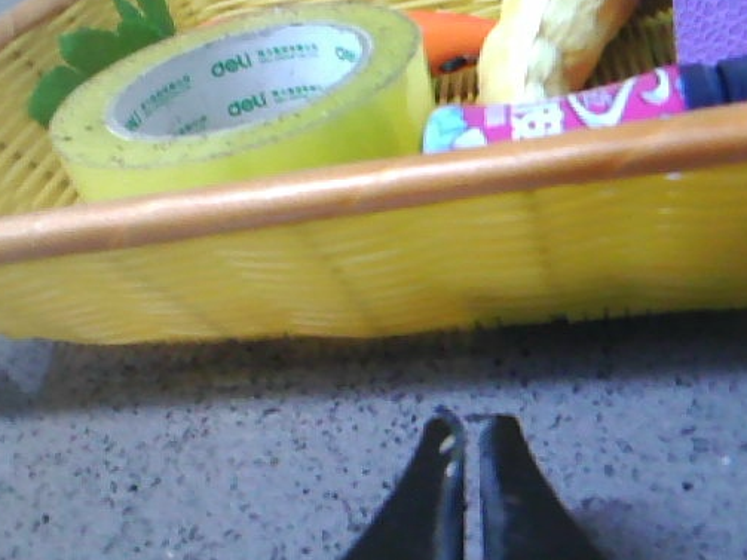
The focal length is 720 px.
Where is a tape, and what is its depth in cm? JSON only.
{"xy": [269, 92], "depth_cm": 26.5}
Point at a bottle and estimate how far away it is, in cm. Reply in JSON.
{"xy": [672, 89], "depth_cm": 16.3}
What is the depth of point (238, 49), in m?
0.256
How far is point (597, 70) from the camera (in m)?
0.291
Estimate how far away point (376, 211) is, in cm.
13.0
